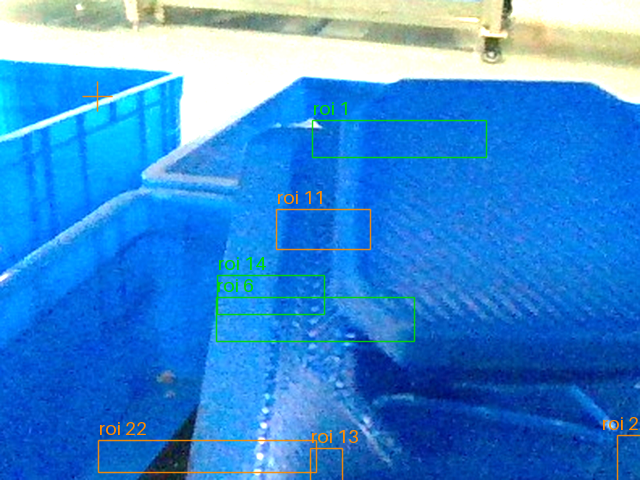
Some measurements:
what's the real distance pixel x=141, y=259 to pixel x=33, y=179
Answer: roughly 236 millimeters
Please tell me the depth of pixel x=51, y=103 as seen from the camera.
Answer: Pixel x=51, y=103 sits about 1011 millimeters away.
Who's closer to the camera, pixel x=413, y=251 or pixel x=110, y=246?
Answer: Pixel x=413, y=251 is closer.
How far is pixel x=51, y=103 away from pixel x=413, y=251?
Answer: ~1049 millimeters
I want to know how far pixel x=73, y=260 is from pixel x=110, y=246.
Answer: Close to 40 millimeters.
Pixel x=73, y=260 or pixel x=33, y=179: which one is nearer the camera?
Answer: Pixel x=73, y=260 is nearer.
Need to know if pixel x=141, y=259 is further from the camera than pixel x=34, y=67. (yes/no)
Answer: No
